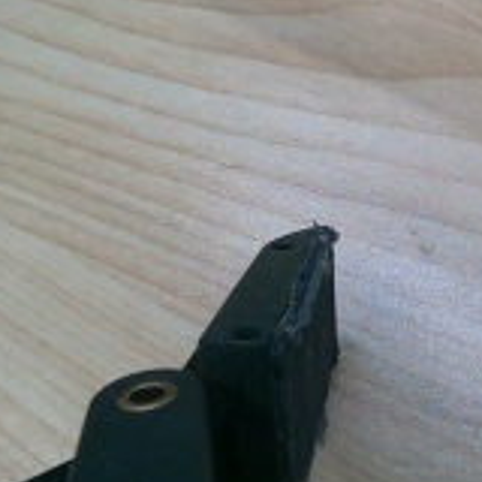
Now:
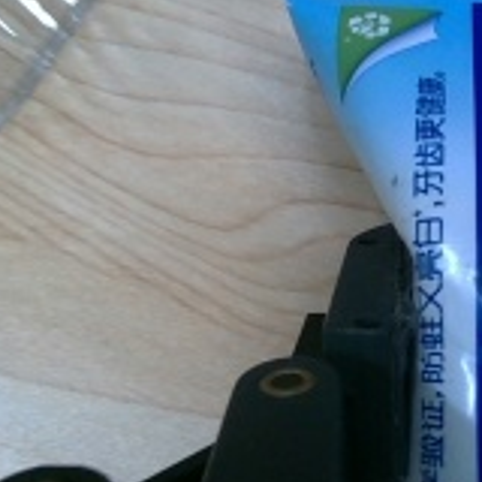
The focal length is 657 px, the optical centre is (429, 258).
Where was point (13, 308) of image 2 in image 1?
out of view
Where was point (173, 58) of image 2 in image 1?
out of view
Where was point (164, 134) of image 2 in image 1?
out of view
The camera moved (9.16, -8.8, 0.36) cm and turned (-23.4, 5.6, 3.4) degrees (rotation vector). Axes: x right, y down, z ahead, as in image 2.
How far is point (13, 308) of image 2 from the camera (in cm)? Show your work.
Match in image 1: out of view, so can't triangulate
Depth by eye ≈ 11.0 cm
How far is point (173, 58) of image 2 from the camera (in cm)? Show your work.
Match in image 1: out of view, so can't triangulate
Depth by eye ≈ 11.8 cm
